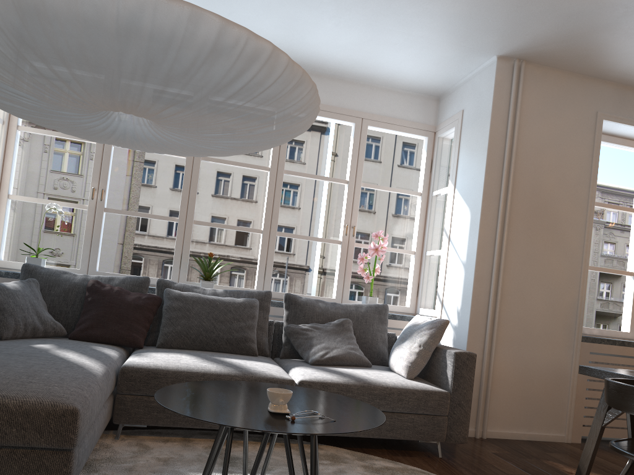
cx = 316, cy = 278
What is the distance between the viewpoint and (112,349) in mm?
3262

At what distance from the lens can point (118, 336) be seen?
343 centimetres

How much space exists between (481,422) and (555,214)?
1645 mm

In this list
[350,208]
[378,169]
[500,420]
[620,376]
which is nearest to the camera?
[620,376]

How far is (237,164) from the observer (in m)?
4.54

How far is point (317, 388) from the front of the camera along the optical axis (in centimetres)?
311

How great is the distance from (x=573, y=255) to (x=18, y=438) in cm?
383

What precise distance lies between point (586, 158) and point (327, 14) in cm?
223

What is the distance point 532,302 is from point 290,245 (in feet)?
178

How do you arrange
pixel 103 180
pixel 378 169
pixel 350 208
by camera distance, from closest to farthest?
pixel 103 180
pixel 350 208
pixel 378 169

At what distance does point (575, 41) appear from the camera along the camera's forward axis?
12.1 feet

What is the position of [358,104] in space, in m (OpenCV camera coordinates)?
(0.36, -1.52, 4.77)

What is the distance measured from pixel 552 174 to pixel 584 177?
28 cm

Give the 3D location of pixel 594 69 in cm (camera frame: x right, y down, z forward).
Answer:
(206, -155, 406)

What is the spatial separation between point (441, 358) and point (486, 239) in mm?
1054

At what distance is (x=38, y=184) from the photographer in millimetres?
56856

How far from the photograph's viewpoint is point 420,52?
4108 millimetres

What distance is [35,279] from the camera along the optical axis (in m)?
3.53

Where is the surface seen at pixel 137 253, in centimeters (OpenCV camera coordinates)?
(-1923, -265, 5855)

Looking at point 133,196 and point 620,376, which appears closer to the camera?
point 620,376

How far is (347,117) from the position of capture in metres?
4.75

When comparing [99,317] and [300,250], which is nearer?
[99,317]

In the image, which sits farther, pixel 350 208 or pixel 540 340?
pixel 350 208
